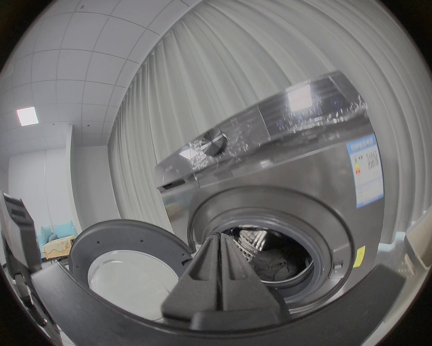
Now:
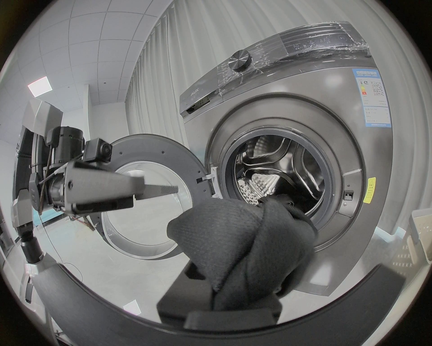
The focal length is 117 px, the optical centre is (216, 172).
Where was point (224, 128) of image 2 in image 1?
[203, 211]
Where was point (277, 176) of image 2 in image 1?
[265, 232]
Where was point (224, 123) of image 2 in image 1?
[203, 207]
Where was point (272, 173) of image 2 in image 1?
[259, 230]
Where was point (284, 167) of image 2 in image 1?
hidden
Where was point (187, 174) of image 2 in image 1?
[171, 258]
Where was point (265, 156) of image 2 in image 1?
hidden
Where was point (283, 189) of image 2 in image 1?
[273, 244]
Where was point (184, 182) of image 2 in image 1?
[169, 265]
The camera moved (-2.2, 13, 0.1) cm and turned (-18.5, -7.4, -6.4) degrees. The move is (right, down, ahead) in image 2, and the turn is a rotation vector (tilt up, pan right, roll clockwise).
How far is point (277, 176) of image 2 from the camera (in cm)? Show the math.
Match in image 1: (265, 232)
Lens distortion: too large to triangulate
Estimated depth ≈ 53.2 cm
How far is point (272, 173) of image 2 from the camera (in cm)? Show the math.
Match in image 1: (259, 230)
Lens distortion: too large to triangulate
Estimated depth ≈ 55.1 cm
